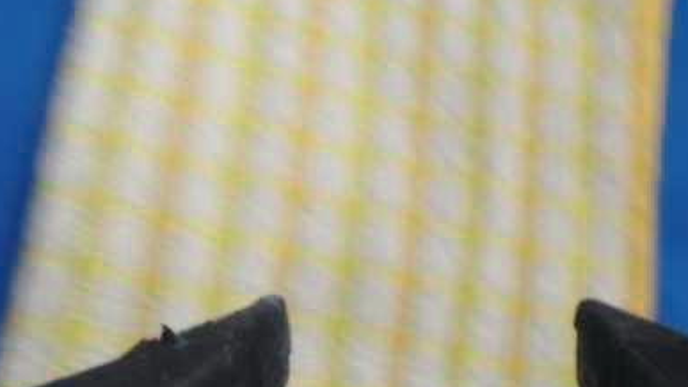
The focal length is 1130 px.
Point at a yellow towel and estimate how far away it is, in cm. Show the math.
Location: (360, 94)
Endpoints: (31, 221), (653, 257)
Apparent size = sqrt((653 - 31)^2 + (257 - 221)^2) = 623 px
True size: about 13.8 cm
Distance = focal length * true size / apparent size = 1130 * 13.8 / 623 = 25.0 cm
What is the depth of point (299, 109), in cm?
25.5
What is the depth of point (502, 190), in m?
0.261
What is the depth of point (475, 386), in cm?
24.6
